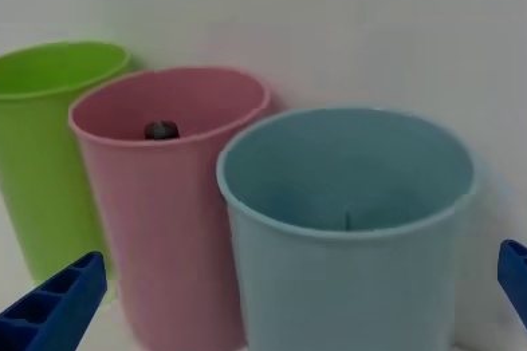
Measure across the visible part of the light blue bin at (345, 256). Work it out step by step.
True size ≈ 13.7 cm
Opposite edges: (242, 313), (455, 276)
Size in the image = √((455 - 242)² + (313 - 276)²) = 216 px
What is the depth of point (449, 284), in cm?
32.1
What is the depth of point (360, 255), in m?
0.268
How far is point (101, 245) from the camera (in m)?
0.527
